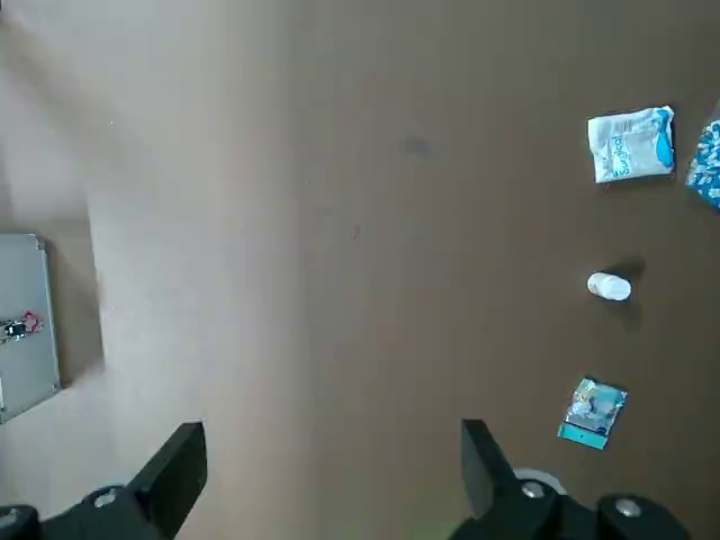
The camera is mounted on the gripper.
Operator: Give your best guess for how wide the white pack is. Tell me briefly.
Robot: Maybe 10.7 cm.
Operator: Tell me the distance between the camera and the white pack. Tell me briefly.
Robot: Depth: 60.3 cm.
